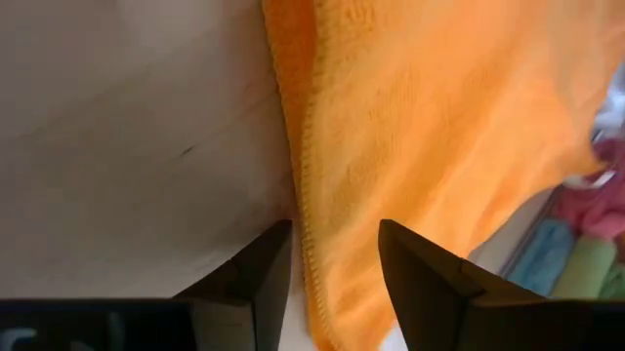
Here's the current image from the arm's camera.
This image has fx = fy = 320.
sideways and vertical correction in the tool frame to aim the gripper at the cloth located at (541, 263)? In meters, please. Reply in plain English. The in-plane displacement from the gripper axis to the cloth located at (541, 263) amounts to 0.209 meters to the right and 0.125 meters down.
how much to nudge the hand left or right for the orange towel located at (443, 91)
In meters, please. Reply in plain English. The side-to-side move that centers the gripper on the orange towel located at (443, 91) is 0.043 meters to the right.
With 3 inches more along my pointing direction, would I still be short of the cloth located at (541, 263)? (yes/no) Yes.
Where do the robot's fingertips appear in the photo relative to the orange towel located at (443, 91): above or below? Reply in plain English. The robot's fingertips appear below the orange towel located at (443, 91) in the photo.
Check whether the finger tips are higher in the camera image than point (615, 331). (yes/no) Yes.
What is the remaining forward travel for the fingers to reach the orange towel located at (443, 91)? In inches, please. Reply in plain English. Along the tool axis, the orange towel located at (443, 91) sits beyond the tool tip by 1.4 inches.
